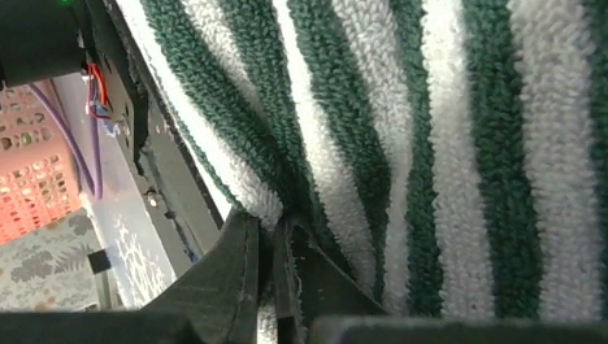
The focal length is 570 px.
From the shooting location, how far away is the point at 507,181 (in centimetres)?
8.2

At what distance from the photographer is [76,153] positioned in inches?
27.71

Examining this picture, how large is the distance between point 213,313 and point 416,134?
0.142 feet

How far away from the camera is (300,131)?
0.363 feet

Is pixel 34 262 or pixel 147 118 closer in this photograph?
pixel 147 118

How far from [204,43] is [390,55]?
0.042 metres

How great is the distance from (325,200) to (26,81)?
12.14 inches

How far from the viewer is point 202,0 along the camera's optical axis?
0.109 metres

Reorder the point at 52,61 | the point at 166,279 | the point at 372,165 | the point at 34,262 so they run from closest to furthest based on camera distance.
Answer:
the point at 372,165 < the point at 52,61 < the point at 166,279 < the point at 34,262

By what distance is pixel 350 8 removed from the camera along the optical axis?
0.292 feet

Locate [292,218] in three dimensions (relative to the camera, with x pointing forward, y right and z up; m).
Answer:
(0.122, -0.003, -0.010)

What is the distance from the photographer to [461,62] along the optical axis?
0.080m

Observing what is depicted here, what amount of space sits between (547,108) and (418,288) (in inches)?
1.83

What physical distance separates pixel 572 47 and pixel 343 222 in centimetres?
6.0

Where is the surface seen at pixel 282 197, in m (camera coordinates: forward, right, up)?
(0.122, -0.005, -0.005)

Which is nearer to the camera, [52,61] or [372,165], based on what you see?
[372,165]

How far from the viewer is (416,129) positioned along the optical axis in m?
0.093

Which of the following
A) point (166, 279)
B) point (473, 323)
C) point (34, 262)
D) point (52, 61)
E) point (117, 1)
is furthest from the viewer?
point (34, 262)

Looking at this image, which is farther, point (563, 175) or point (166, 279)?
point (166, 279)

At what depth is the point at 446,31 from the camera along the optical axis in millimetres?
79

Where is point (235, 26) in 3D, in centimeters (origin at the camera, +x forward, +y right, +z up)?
(10.8, -1.3, 2.8)

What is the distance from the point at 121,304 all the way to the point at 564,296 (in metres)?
0.796

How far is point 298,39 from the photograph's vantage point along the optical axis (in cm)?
9.8
